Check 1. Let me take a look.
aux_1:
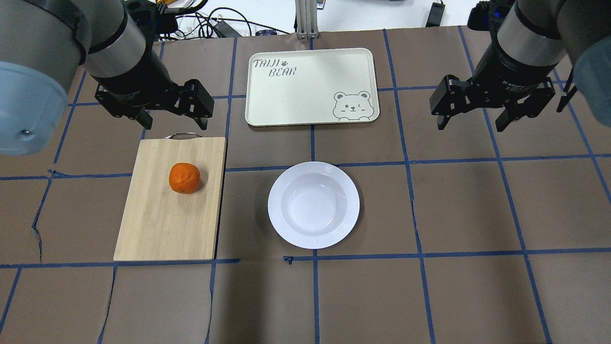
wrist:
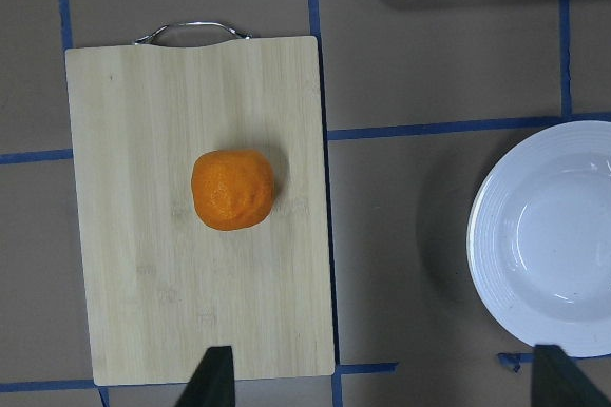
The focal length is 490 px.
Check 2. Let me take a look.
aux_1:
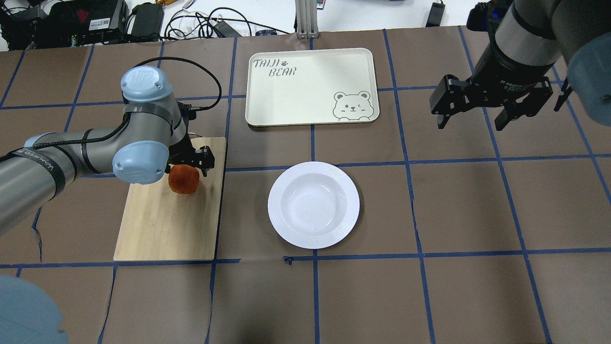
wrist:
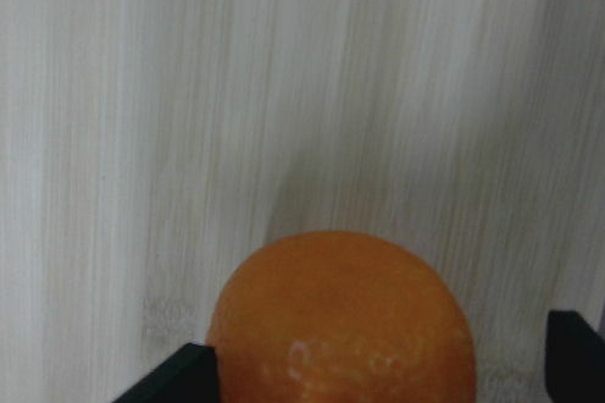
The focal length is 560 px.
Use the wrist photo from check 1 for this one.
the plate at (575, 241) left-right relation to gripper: right
